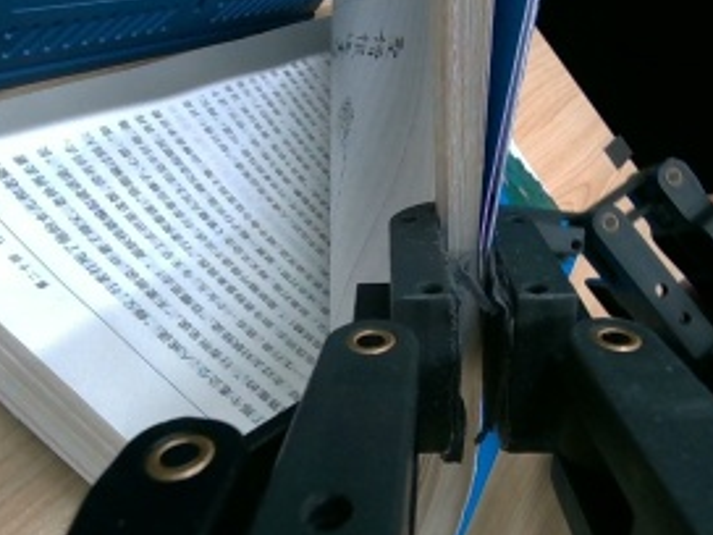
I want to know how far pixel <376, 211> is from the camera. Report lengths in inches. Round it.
7
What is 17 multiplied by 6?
17 multiplied by 6 is 102.
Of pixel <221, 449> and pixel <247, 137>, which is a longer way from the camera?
pixel <247, 137>
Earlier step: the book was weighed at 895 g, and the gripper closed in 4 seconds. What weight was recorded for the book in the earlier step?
The book was recorded at 895 g.
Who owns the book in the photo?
Can't tell from the photo.
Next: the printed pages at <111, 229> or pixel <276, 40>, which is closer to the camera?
printed pages at <111, 229>
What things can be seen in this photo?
An open book with printed text, a black gripper, a blue textured plastic object, and a wooden surface are in view.
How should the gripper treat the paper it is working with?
Grip gently to avoid creasing or tearing.
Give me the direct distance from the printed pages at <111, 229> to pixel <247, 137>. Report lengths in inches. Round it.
3
